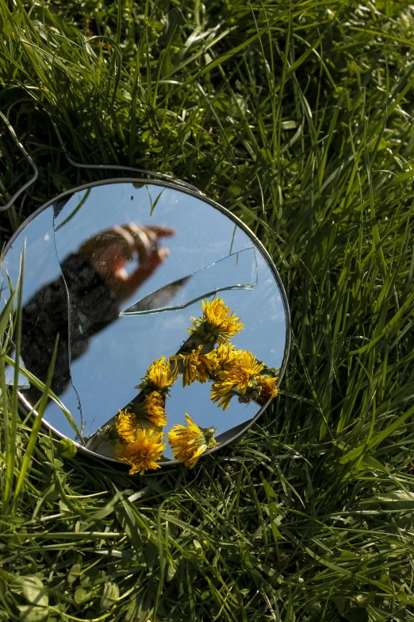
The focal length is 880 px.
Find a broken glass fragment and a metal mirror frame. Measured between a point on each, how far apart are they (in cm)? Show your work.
Broken glass fragment: pixel (201, 284), depth ≈ 55.8 cm
Metal mirror frame: pixel (258, 243), depth ≈ 57.5 cm
Difference across the image ≈ 4.6 cm
Depth difference = 57.5 − 55.8 = 1.7 cm
Distance = √(difference across the image² + depth difference²) = √(4.6² + 1.7²) = 4.9 cm
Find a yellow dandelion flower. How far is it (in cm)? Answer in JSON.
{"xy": [235, 378], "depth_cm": 54.6}
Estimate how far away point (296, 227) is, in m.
0.592
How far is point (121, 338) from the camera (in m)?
0.541
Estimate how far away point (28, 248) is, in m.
0.541
